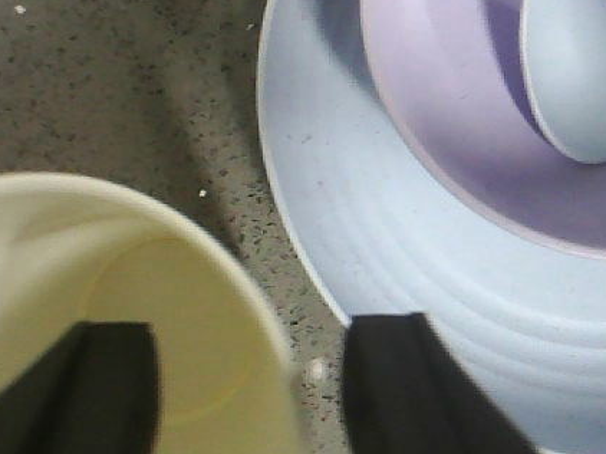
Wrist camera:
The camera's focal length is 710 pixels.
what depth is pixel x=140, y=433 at Maybe 4 in.
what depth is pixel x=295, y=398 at Maybe 6 in.
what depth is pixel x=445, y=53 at Maybe 9 in.
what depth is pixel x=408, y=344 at Maybe 4 in.
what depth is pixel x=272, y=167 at Maybe 8 in.
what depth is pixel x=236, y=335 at Maybe 8 in.
